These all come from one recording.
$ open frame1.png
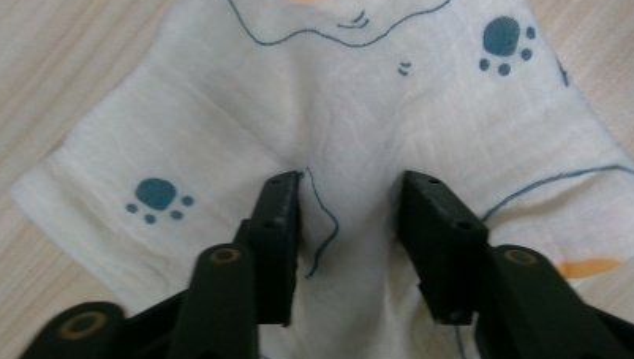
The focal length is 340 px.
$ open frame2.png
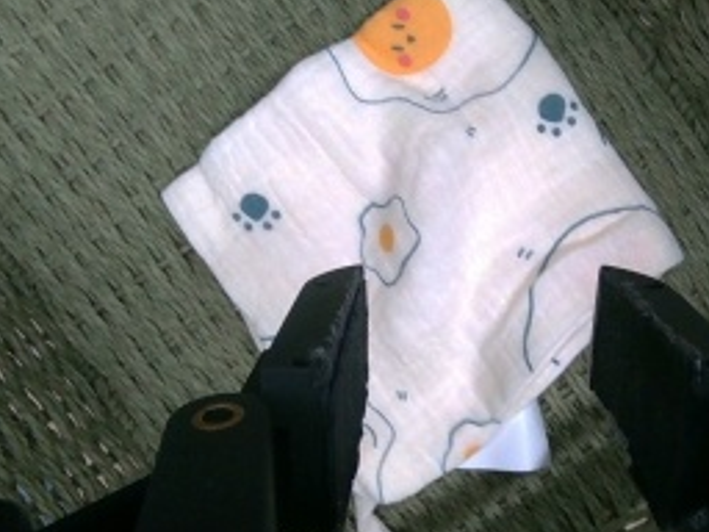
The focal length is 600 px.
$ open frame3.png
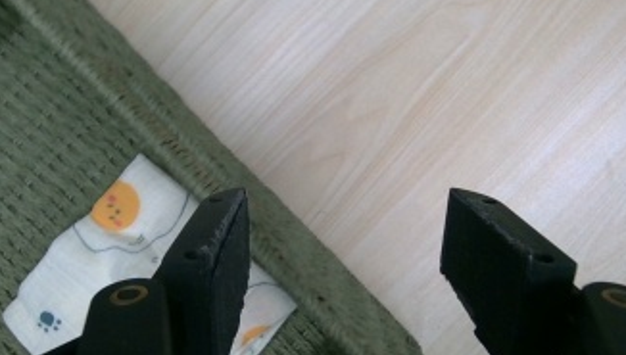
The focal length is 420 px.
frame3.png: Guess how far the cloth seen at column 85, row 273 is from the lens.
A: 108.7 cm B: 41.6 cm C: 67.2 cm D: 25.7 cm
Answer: D
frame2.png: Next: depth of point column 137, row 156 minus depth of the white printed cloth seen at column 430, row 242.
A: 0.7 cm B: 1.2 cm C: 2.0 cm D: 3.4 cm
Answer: D
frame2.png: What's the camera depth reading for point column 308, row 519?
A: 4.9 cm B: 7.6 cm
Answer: B
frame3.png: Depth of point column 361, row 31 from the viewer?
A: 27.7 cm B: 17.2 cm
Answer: A
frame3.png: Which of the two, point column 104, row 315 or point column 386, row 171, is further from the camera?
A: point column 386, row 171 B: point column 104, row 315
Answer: A
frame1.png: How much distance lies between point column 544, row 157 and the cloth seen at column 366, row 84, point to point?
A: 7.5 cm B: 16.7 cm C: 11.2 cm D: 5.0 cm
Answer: D
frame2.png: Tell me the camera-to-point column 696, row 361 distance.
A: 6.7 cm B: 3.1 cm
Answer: A
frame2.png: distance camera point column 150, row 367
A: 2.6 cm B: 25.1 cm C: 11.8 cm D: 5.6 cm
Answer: B
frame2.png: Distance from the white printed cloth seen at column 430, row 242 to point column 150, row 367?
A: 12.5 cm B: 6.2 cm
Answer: A
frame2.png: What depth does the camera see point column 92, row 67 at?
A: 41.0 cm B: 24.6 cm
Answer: B
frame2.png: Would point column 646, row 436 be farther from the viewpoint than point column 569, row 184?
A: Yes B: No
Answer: B
